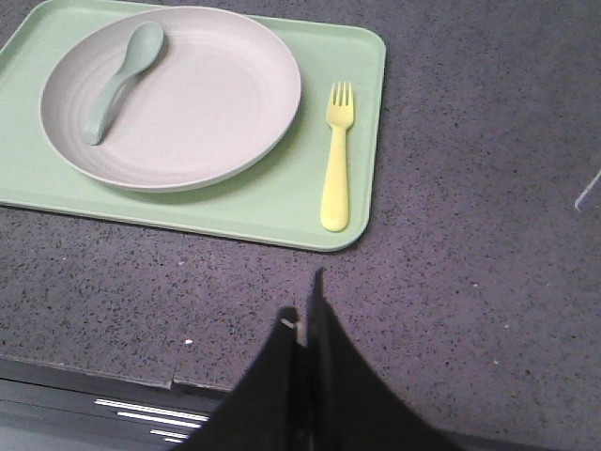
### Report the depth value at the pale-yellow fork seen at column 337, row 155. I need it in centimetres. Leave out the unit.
39

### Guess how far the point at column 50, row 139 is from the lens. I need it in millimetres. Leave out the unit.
374

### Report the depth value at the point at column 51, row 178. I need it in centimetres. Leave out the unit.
39

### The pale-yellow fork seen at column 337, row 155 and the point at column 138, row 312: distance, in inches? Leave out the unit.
8

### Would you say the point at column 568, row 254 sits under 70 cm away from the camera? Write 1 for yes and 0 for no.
1

